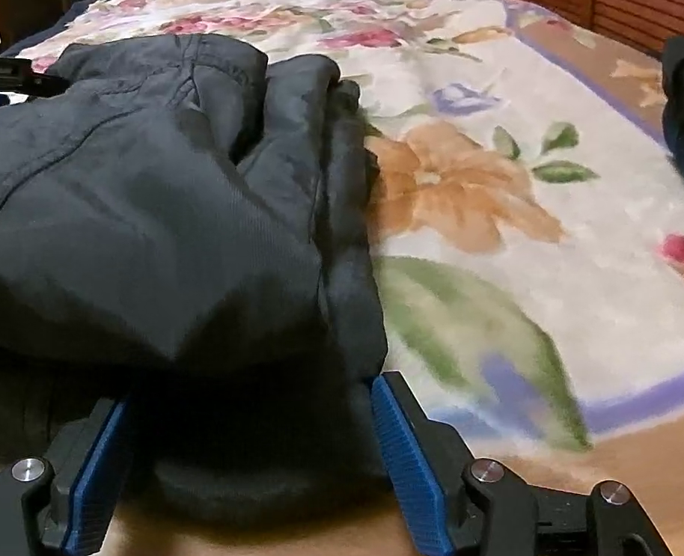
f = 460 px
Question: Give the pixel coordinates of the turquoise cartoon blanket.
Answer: Can't see any turquoise cartoon blanket

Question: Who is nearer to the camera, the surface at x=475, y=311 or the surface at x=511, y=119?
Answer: The surface at x=475, y=311

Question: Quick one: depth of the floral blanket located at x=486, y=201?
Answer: 22.3 centimeters

